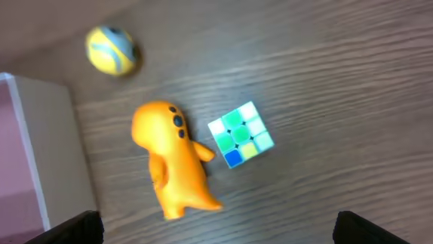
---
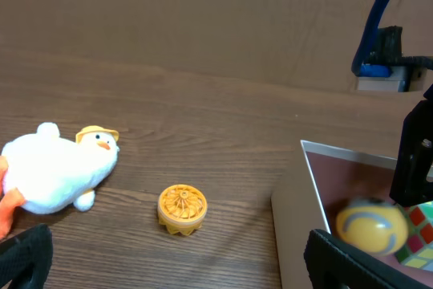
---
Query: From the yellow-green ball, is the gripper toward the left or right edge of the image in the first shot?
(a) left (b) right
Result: b
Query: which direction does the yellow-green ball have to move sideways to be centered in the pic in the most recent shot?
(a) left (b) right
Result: a
